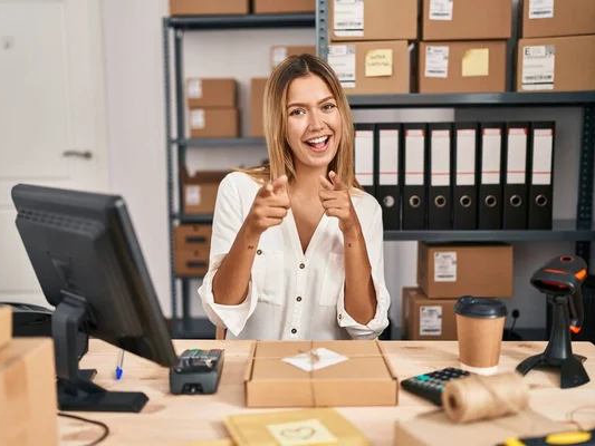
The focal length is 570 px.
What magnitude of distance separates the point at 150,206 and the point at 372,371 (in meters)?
2.61

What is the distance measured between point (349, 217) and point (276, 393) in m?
0.52

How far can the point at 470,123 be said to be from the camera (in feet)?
6.41

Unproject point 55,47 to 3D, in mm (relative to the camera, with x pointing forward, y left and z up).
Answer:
(3190, 1374, 997)

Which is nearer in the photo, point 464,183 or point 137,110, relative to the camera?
point 464,183

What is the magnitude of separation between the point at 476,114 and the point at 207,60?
5.22ft

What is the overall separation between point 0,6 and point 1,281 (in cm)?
159

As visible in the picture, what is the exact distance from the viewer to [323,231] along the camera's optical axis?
1487 mm

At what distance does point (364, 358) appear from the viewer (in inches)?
37.6

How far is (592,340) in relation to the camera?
77.0 inches

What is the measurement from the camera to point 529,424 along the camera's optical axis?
745mm

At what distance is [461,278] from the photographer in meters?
2.03

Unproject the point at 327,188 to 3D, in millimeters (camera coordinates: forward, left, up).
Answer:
(1290, -68, 77)

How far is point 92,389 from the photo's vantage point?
0.94 m

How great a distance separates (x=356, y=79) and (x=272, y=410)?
137 cm

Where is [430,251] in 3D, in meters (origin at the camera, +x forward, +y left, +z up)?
(2.03, -0.47, -0.10)

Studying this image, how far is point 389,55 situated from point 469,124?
1.19 ft

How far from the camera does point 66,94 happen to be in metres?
3.24

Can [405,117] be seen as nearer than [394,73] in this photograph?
No

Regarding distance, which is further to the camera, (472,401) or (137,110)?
(137,110)

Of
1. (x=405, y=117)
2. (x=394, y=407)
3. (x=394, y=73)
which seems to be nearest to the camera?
(x=394, y=407)

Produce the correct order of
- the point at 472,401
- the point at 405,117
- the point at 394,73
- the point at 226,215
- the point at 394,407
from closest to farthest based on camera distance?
1. the point at 472,401
2. the point at 394,407
3. the point at 226,215
4. the point at 394,73
5. the point at 405,117

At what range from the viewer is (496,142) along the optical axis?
1965 millimetres
